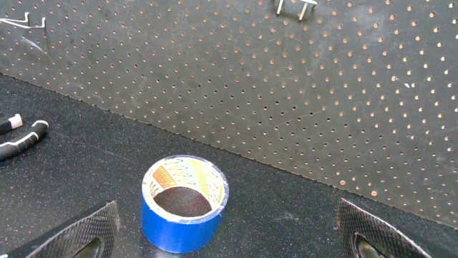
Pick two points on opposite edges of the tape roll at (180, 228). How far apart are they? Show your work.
True size ≈ 8.0 cm
Edges: (142, 204), (225, 204)
Size in the image = 225 - 142 = 83 px
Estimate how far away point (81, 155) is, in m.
0.302
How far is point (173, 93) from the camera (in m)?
0.362
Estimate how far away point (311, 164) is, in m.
0.364
